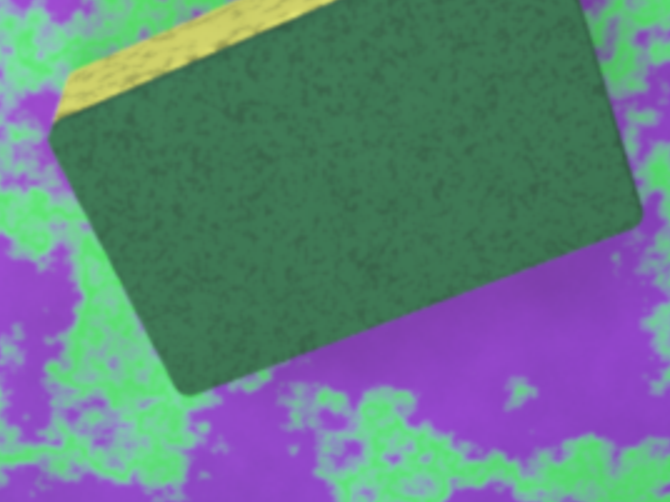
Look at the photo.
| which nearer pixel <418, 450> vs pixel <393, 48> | pixel <393, 48> |
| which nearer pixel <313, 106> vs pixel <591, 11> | pixel <313, 106> |
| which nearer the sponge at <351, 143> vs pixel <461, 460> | sponge at <351, 143> |
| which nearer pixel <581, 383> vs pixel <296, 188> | pixel <296, 188> |
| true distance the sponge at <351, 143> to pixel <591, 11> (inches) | 3 |
